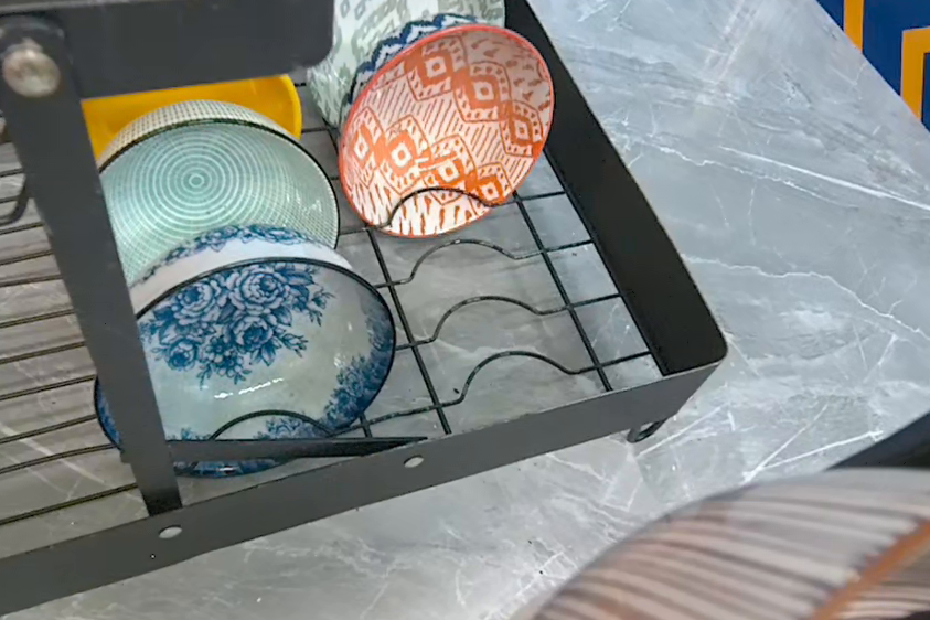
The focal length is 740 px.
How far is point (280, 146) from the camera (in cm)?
31.0
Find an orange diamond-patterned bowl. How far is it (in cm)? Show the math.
Pixel: (449, 117)
Endpoints: (387, 65), (507, 199)
Span in the image = √((507 - 387)² + (199 - 65)²) = 180 px
Real span ≈ 9.4 cm
Depth = focal length × real span / span in the image = 740 × 9.4 / 180 = 38.6 cm
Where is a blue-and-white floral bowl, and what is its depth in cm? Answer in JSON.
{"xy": [265, 328], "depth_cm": 34.0}
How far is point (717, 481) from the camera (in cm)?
39.3
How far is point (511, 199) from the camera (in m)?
0.427
